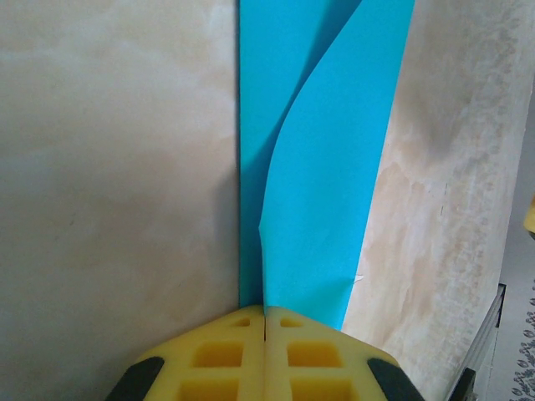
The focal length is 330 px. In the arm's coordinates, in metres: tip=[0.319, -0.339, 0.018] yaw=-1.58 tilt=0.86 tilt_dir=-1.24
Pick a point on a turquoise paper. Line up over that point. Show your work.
Turquoise paper: pixel (320, 62)
Where the gripper would land: (255, 318)
Offset right in the image ≈ 0.018 m
Offset up in the image ≈ 0.072 m
Image right, in the arm's axes = (cos(yaw), sin(yaw)) = (cos(-1.58), sin(-1.58)) = (-0.009, -1.000)
Image up, in the arm's axes = (-sin(yaw), cos(yaw)) = (1.000, -0.009)
Move = offset right * image right + offset up * image up = 0.018 * (-0.009, -1.000) + 0.072 * (1.000, -0.009) = (0.072, -0.019) m
New position = tip + move = (0.319, -0.339) + (0.072, -0.019) = (0.391, -0.358) m
Distance to move = sqrt(0.072^2 + (-0.019)^2) = 0.074 m
Lined up before the move (within 0.02 m)? 0.074 >= 0.02, so no
